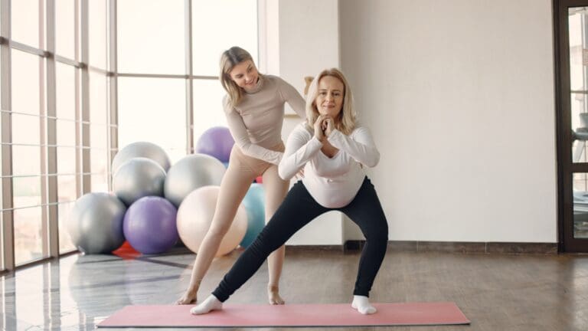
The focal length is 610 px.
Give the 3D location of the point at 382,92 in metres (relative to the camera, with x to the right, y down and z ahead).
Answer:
(0.77, -0.64, 5.31)

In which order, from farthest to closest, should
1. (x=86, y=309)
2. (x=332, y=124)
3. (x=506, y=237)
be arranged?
(x=506, y=237)
(x=86, y=309)
(x=332, y=124)

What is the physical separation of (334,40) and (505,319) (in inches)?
118

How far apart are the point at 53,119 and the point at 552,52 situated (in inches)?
168

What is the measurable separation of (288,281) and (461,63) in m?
2.54

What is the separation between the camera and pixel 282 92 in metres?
3.19

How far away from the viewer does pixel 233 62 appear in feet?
9.87

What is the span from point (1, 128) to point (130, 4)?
8.73 ft

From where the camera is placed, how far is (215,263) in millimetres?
4727

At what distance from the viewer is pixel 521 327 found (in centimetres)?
266

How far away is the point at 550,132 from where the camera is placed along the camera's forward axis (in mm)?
5031

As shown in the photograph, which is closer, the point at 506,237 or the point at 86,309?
the point at 86,309

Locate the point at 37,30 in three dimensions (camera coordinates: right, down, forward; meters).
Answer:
(-2.18, -1.15, 5.18)

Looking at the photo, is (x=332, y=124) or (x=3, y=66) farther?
(x=3, y=66)

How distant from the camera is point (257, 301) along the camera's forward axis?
10.9 ft

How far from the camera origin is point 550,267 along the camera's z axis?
427 centimetres

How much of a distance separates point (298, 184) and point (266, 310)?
66 centimetres

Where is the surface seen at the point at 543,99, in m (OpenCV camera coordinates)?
(2.07, -0.54, 5.05)

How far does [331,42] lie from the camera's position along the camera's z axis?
5.15m

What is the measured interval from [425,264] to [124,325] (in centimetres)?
243

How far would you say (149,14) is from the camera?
22.2ft

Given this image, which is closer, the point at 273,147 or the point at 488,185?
the point at 273,147

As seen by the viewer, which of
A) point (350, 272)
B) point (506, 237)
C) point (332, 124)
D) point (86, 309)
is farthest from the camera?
point (506, 237)
